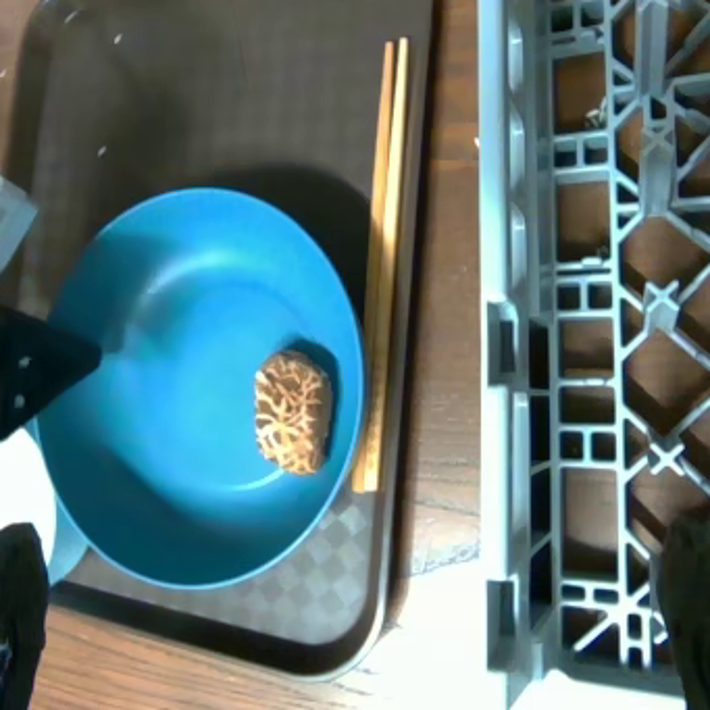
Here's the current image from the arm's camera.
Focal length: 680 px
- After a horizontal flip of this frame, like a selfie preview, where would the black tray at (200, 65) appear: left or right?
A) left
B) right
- B)
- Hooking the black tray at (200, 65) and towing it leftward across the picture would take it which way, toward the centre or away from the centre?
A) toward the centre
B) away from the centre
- B)
